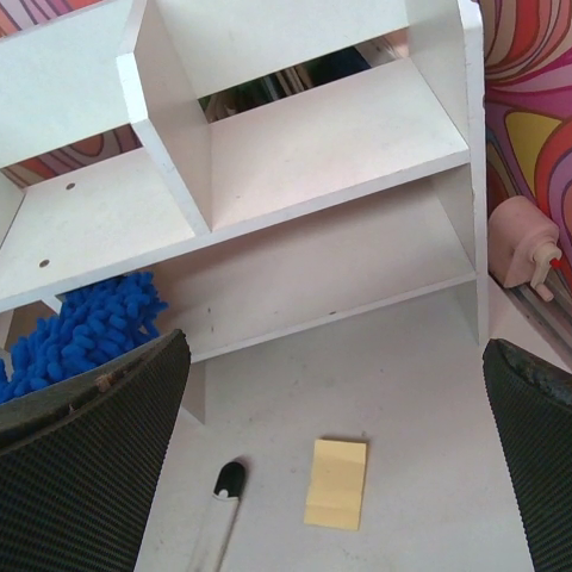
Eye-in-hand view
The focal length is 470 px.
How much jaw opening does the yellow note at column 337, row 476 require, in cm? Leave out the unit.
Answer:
4.9
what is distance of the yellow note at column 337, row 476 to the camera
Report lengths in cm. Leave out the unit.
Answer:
44.4
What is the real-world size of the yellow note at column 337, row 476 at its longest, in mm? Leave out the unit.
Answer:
74
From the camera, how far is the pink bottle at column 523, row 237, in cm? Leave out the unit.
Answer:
48.6
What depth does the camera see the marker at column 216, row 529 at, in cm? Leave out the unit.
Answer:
43.3
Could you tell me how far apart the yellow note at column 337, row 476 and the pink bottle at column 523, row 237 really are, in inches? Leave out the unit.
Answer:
11.9
